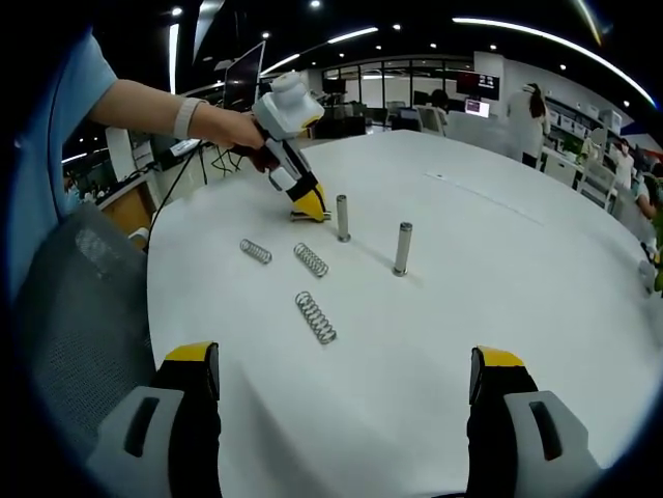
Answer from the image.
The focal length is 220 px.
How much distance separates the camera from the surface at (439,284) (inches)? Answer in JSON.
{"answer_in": 8.2}
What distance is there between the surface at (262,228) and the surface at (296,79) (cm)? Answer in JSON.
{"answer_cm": 21.4}
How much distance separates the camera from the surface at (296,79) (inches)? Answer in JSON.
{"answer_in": 7.4}
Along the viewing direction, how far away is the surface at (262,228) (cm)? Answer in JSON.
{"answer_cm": 31.4}
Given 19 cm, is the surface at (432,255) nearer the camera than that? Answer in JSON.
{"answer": false}
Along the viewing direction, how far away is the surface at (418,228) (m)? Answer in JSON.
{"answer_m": 0.288}
